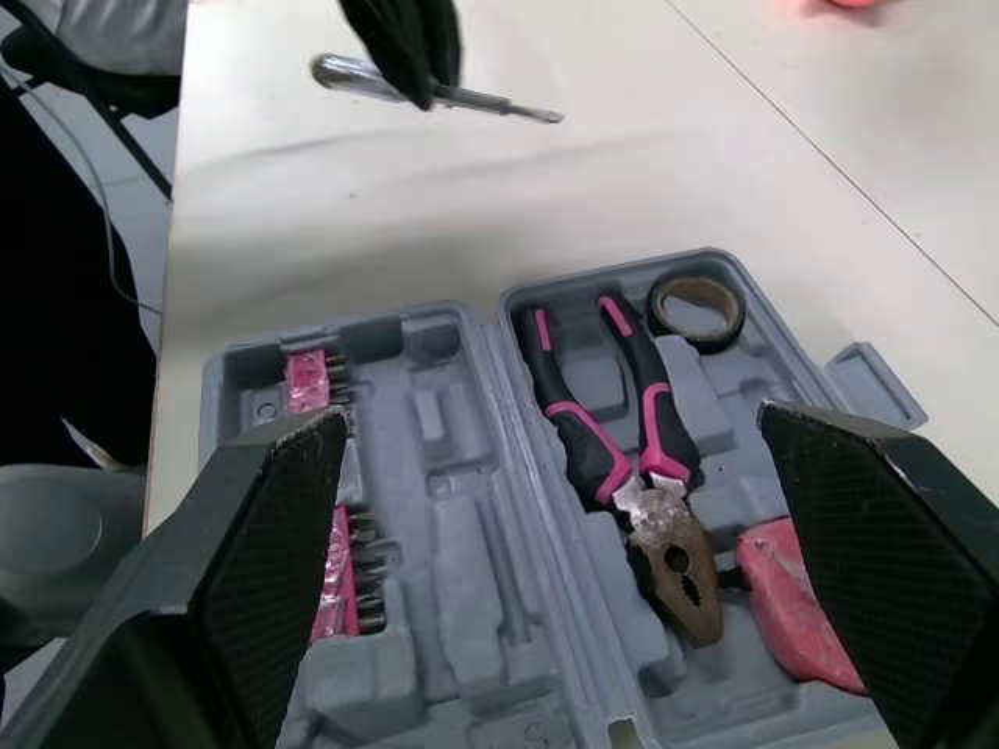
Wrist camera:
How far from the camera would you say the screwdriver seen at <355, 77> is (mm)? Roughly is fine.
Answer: 252
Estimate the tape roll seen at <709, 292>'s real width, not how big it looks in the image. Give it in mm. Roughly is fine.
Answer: 44
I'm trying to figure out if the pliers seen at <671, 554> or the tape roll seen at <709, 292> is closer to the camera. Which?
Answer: pliers
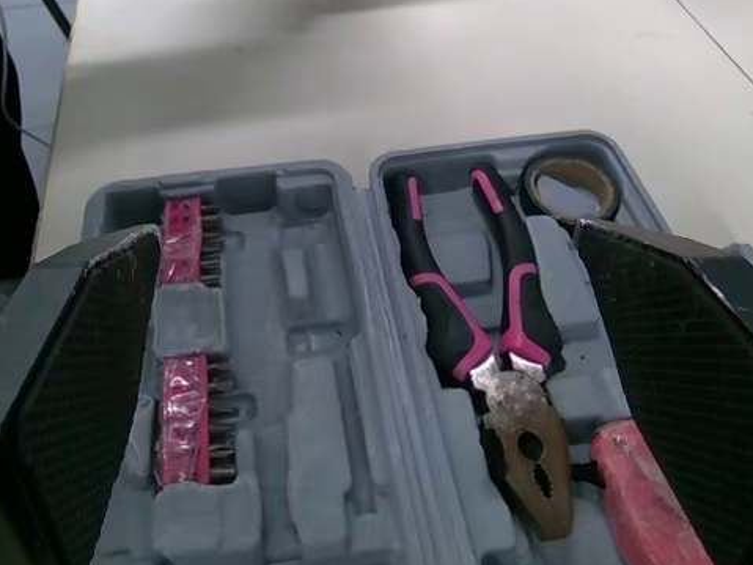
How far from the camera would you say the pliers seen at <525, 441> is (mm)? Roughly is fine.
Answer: 209
